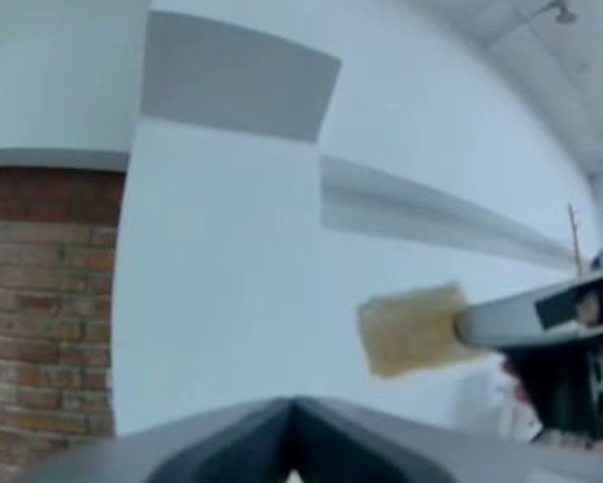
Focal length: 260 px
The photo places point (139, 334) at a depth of 38 centimetres.
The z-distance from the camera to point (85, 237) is 51 centimetres.
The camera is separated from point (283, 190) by 54 centimetres.
